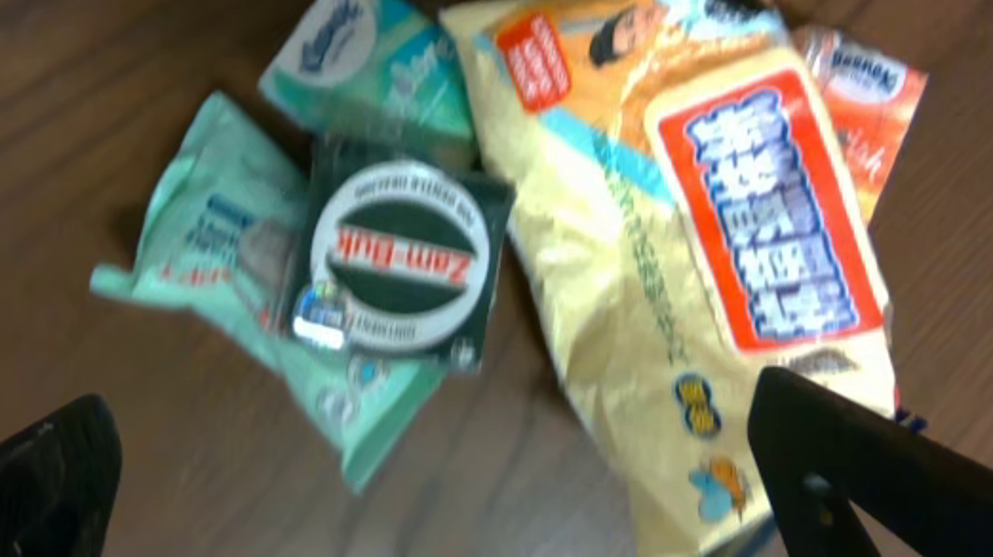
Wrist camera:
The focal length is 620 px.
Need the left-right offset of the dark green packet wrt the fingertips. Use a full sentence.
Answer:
Taken left-right from the claw, the dark green packet is located 7mm to the left.
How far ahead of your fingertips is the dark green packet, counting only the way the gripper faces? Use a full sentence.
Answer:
The axial distance from the jaws to the dark green packet is 92mm.
